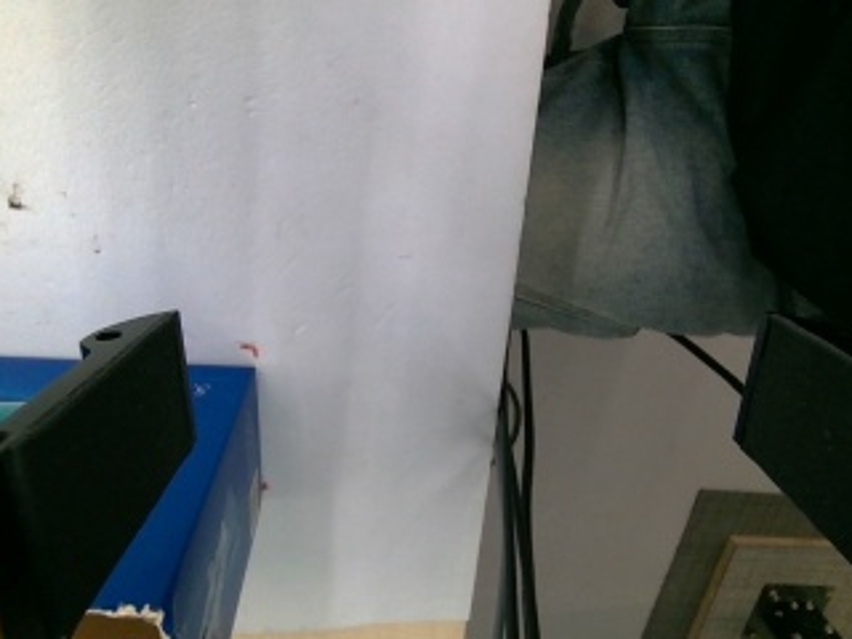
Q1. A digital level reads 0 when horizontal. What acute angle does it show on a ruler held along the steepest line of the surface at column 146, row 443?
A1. 83°

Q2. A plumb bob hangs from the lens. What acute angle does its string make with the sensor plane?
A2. 66°

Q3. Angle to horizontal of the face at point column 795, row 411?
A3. 88°

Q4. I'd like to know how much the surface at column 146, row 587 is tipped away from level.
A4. 89°

